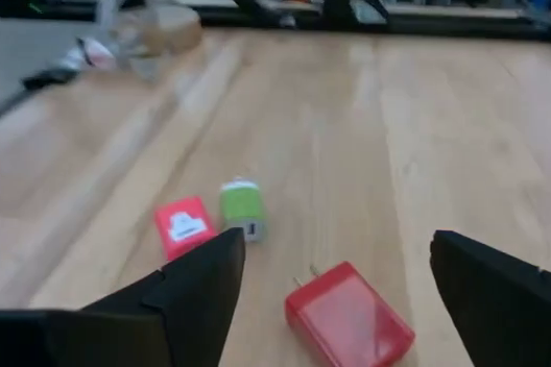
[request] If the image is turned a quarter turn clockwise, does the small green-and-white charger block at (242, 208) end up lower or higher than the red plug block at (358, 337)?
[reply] higher
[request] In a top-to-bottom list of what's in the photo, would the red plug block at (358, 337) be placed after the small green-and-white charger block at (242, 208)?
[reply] yes
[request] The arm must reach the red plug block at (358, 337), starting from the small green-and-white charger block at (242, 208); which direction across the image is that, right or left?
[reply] right
